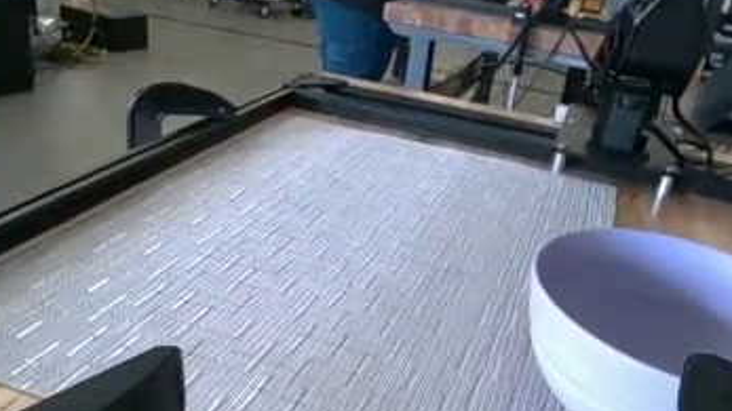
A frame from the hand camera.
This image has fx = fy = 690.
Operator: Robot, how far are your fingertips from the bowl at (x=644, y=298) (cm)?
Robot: 29.1 cm away.
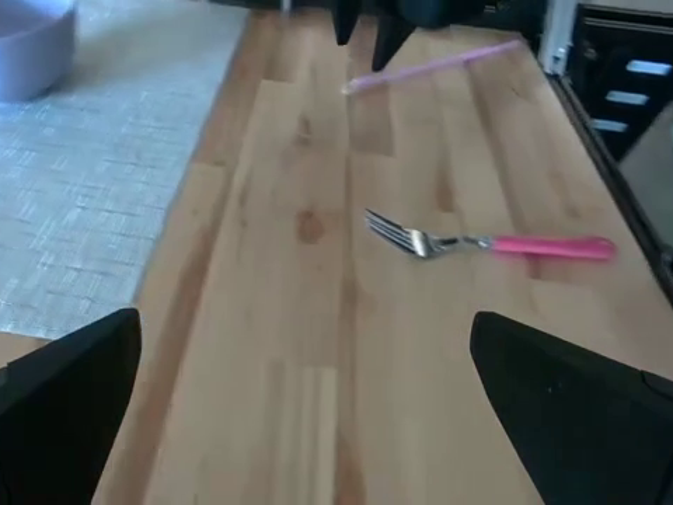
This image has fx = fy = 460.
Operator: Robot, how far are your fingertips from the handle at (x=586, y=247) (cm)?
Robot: 31.3 cm away.
